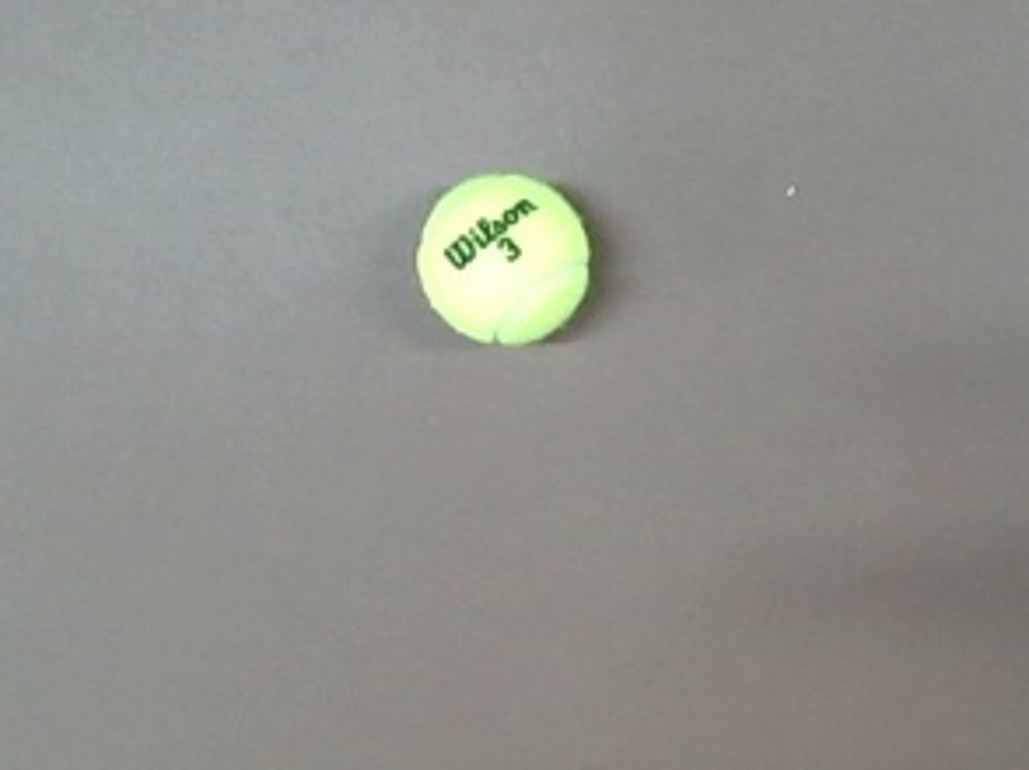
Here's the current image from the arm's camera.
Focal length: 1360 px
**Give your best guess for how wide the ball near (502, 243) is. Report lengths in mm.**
68

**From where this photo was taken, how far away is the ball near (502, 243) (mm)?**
527

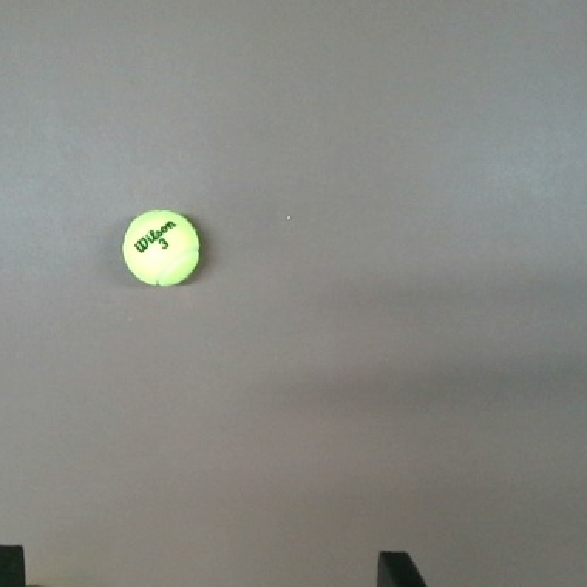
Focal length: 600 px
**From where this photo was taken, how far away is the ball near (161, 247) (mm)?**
523

